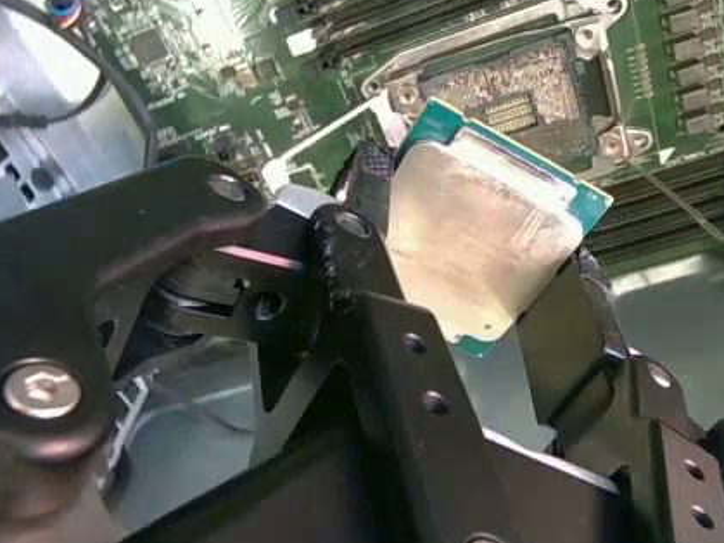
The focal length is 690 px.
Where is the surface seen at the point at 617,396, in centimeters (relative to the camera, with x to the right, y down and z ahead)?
(4.3, 2.1, 11.1)

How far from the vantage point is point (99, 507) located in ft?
0.22

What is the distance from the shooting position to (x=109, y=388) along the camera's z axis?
2.64 inches

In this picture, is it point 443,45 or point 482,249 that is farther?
point 443,45

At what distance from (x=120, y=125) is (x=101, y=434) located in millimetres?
263

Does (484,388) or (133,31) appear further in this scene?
(484,388)

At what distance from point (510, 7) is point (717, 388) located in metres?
0.16

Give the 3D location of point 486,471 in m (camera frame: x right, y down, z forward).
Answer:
(0.013, 0.021, 0.072)

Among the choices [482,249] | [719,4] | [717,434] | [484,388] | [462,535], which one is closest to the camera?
[462,535]

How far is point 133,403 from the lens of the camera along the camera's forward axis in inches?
13.10

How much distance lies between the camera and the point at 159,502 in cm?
31.2

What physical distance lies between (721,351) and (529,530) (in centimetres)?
21.4

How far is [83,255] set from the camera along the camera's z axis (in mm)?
81

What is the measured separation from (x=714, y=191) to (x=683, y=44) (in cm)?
6.6

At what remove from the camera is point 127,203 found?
0.304 ft

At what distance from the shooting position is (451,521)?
0.06 metres

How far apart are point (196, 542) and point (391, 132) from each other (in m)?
0.22

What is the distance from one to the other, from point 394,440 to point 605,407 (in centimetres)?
5.6

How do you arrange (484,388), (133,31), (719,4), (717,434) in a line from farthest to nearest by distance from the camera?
1. (484,388)
2. (133,31)
3. (719,4)
4. (717,434)

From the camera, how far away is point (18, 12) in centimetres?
25.2

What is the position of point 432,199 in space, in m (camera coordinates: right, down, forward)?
(0.015, -0.015, 0.139)

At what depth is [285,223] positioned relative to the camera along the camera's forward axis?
115 mm

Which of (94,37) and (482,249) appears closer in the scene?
(482,249)
